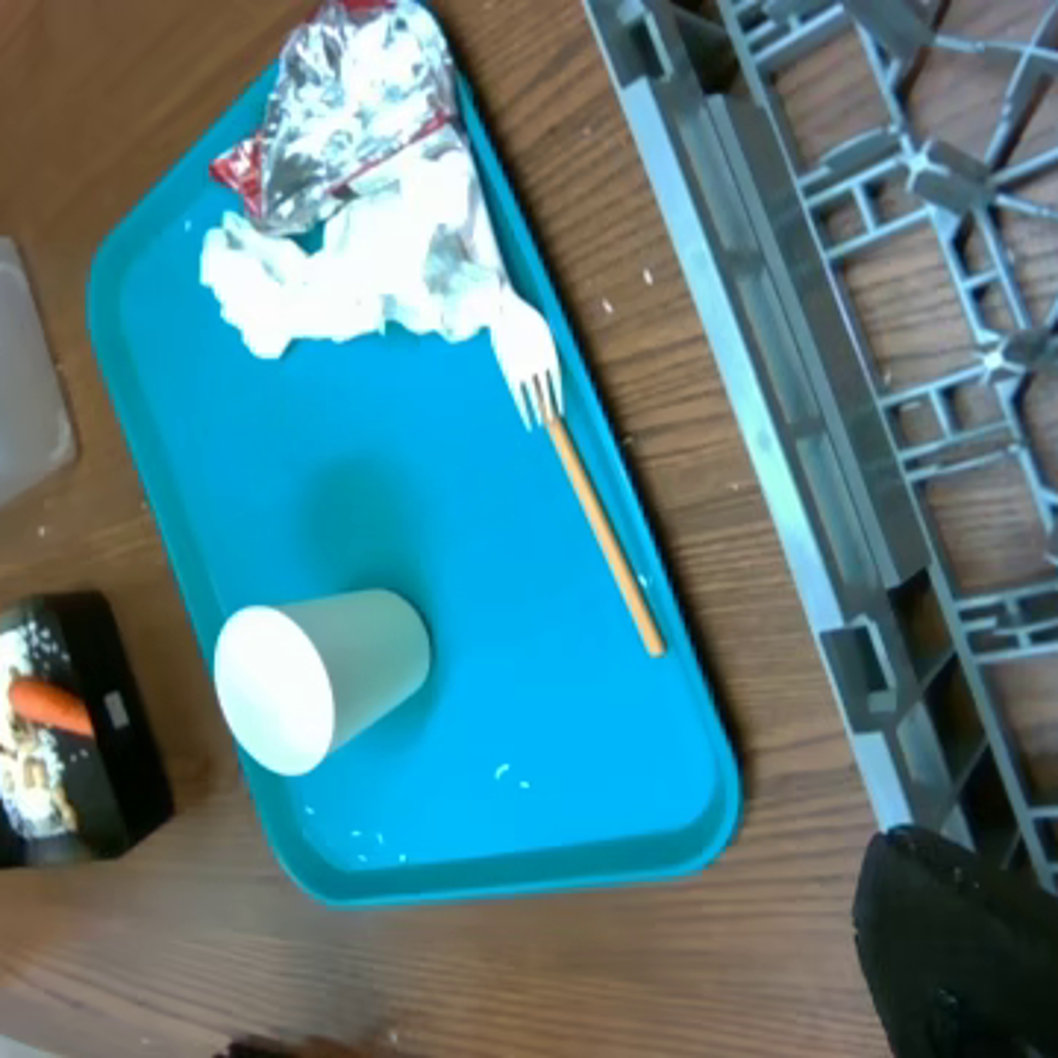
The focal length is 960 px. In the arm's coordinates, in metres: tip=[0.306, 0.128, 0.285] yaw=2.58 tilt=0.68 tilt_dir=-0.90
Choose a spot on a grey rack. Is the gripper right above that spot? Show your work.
Grey rack: at (809, 415)
Going straight down, the gripper lands at: (939, 485)
Gap right in the image ≈ -0.028 m
Gap up in the image ≈ 0.025 m
Image right, in the arm's axes = (cos(yaw), sin(yaw)) = (cos(2.58), sin(2.58)) = (-0.846, 0.533)
Image up, in the arm's axes = (-sin(yaw), cos(yaw)) = (-0.533, -0.846)
Move = gap right * image right + gap up * image up = -0.028 * (-0.846, 0.533) + 0.025 * (-0.533, -0.846) = (0.010, -0.036) m
Goal = tip + move = (0.306, 0.128) + (0.010, -0.036) = (0.316, 0.092) m
Length of the move = sqrt(0.010^2 + (-0.036)^2) = 0.037 m
Lined up (within 0.02 m)? 0.037 >= 0.02, so no
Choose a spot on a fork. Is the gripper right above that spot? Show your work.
Fork: at (521, 336)
Going straight down, the gripper lands at: (939, 485)
Gap right in the image ≈ -0.159 m
Gap up in the image ≈ 0.045 m
Image right, in the arm's axes = (cos(yaw), sin(yaw)) = (cos(2.58), sin(2.58)) = (-0.846, 0.533)
Image up, in the arm's axes = (-sin(yaw), cos(yaw)) = (-0.533, -0.846)
Move = gap right * image right + gap up * image up = -0.159 * (-0.846, 0.533) + 0.045 * (-0.533, -0.846) = (0.111, -0.123) m
Goal = tip + move = (0.306, 0.128) + (0.111, -0.123) = (0.417, 0.005) m
Length of the move = sqrt(0.111^2 + (-0.123)^2) = 0.166 m
Lined up (within 0.02 m)? 0.166 >= 0.02, so no
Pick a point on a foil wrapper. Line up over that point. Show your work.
Foil wrapper: at (365, 101)
Going straight down, the gripper lands at: (939, 485)
Gap right in the image ≈ -0.239 m
Gap up in the image ≈ 0.145 m
Image right, in the arm's axes = (cos(yaw), sin(yaw)) = (cos(2.58), sin(2.58)) = (-0.846, 0.533)
Image up, in the arm's axes = (-sin(yaw), cos(yaw)) = (-0.533, -0.846)
Move = gap right * image right + gap up * image up = -0.239 * (-0.846, 0.533) + 0.145 * (-0.533, -0.846) = (0.125, -0.250) m
Goal = tip + move = (0.306, 0.128) + (0.125, -0.250) = (0.431, -0.122) m
Length of the move = sqrt(0.125^2 + (-0.250)^2) = 0.280 m
Lined up before the move (within 0.02 m)? 0.280 >= 0.02, so no
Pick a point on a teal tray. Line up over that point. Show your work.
Teal tray: at (345, 468)
Going straight down, the gripper lands at: (939, 485)
Gap right in the image ≈ -0.271 m
Gap up in the image ≈ -0.024 m
Image right, in the arm's axes = (cos(yaw), sin(yaw)) = (cos(2.58), sin(2.58)) = (-0.846, 0.533)
Image up, in the arm's axes = (-sin(yaw), cos(yaw)) = (-0.533, -0.846)
Move = gap right * image right + gap up * image up = -0.271 * (-0.846, 0.533) + (-0.024) * (-0.533, -0.846) = (0.242, -0.124) m
Goal = tip + move = (0.306, 0.128) + (0.242, -0.124) = (0.548, 0.004) m
Length of the move = sqrt(0.242^2 + (-0.124)^2) = 0.272 m
Lined up before the move (within 0.02 m)? 0.272 >= 0.02, so no
